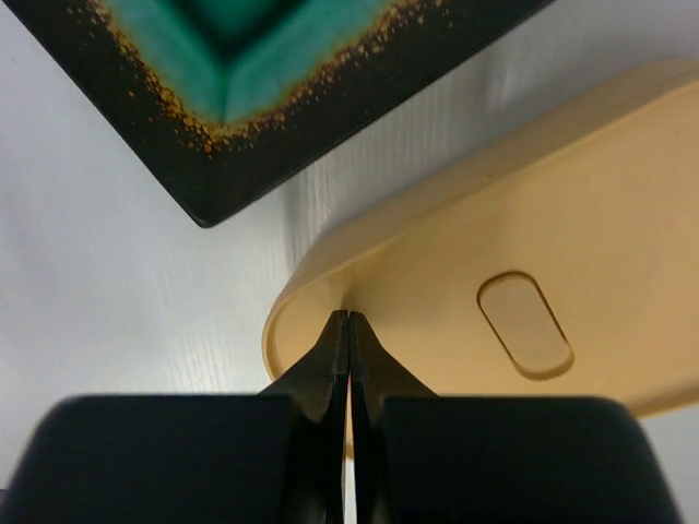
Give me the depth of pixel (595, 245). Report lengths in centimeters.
Approximately 12.4 centimeters.
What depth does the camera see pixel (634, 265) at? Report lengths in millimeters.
The depth is 125 millimeters.
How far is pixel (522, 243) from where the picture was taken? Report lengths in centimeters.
It's roughly 12.8 centimeters from the lens.
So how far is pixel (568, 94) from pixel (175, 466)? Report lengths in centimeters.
Looks like 16.4 centimeters.
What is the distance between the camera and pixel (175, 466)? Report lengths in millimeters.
Around 31 millimeters.
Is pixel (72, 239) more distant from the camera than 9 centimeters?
yes
